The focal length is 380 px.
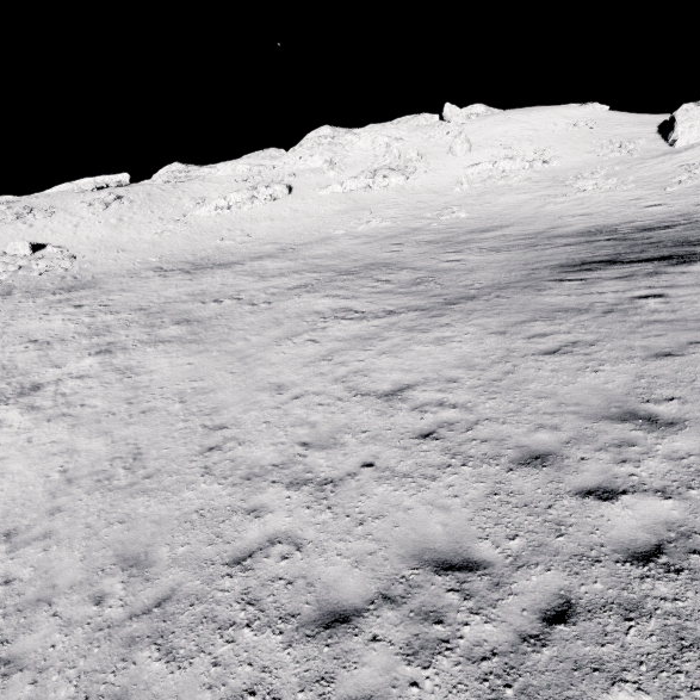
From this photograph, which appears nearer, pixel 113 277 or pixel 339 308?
pixel 339 308

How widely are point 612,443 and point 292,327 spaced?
518 inches

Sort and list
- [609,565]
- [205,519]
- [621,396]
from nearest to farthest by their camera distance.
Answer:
[609,565]
[621,396]
[205,519]

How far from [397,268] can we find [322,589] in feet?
64.7

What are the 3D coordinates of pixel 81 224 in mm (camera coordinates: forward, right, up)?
(45388, -31049, 14492)

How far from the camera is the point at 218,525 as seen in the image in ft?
24.8

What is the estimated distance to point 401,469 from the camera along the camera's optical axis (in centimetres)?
730

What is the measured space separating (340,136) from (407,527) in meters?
68.7

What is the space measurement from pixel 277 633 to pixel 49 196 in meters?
66.3

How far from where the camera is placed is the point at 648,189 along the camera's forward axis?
32487 mm

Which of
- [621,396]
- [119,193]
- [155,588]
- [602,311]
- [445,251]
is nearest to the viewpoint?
[155,588]

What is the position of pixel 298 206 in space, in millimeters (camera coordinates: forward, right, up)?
(48234, -6353, 17871)

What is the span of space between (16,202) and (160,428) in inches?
2281

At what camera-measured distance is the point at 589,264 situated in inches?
631

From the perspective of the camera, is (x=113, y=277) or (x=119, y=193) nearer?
(x=113, y=277)

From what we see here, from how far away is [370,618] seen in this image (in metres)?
4.90

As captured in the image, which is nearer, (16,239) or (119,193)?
(16,239)

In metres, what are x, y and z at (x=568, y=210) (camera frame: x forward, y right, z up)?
(32.64, 18.87, 12.03)

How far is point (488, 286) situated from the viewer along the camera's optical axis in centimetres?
1589

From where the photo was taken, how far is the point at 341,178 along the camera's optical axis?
53288 mm

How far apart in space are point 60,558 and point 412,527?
7368mm

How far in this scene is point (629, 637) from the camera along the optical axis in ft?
12.4

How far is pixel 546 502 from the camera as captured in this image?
18.4ft
